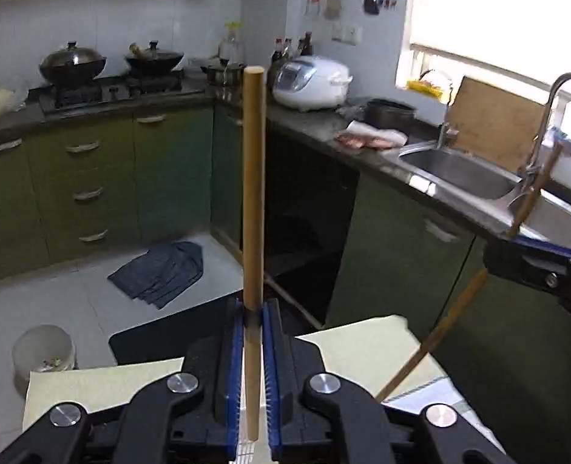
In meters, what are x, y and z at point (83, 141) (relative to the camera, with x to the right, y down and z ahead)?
(-0.820, -0.371, 1.335)

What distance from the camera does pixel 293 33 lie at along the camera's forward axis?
70.83 inches

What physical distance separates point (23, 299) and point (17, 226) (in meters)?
0.353

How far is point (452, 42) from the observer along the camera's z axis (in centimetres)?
127.0

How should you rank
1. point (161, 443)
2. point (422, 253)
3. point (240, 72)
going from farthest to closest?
point (240, 72) > point (422, 253) > point (161, 443)

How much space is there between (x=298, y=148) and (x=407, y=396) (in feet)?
3.131

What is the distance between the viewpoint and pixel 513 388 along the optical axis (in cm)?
80.1

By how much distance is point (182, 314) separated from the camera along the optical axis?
5.003 ft

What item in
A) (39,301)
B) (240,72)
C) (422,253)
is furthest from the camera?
(240,72)

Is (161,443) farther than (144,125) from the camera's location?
No

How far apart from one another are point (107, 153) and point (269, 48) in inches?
42.15

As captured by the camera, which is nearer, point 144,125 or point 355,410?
point 355,410

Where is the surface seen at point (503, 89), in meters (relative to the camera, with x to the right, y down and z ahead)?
(0.831, -0.518, 1.153)

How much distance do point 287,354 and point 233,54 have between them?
2265mm

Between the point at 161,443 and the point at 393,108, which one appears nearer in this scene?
the point at 161,443

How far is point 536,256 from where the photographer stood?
137mm

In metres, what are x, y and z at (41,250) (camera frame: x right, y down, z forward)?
(-1.107, 0.092, 1.444)

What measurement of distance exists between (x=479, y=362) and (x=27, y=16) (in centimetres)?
231.0

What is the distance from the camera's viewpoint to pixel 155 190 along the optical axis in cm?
167.3

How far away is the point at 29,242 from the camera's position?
1.386 m

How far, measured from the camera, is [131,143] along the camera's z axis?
1484 millimetres

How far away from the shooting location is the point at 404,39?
139.5 centimetres

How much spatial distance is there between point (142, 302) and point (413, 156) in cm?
125.1
